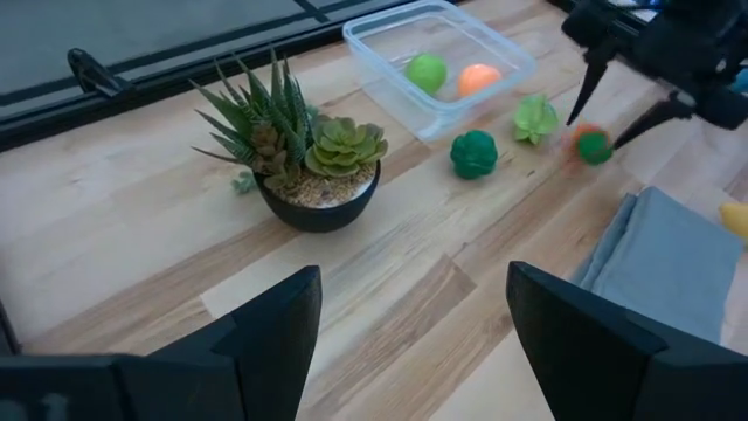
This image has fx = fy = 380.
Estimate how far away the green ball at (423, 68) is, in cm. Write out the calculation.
Actual size ≈ 4.5 cm
Opposite edges: (412, 60), (443, 82)
Size in the image = √((443 − 412)² + (82 − 60)²) = 38 px
Distance = focal length × actual size ÷ size in the image = 380 × 4.5 ÷ 38 = 45.0 cm
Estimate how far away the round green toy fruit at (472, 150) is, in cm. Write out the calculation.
Actual size ≈ 4.4 cm
Opposite edges: (467, 133), (481, 175)
Size in the image = √((481 − 467)² + (175 − 133)²) = 44 px
Distance = focal length × actual size ÷ size in the image = 380 × 4.4 ÷ 44 = 38.0 cm
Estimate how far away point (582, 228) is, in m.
0.383
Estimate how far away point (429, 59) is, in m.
0.441
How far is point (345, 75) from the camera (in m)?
0.471
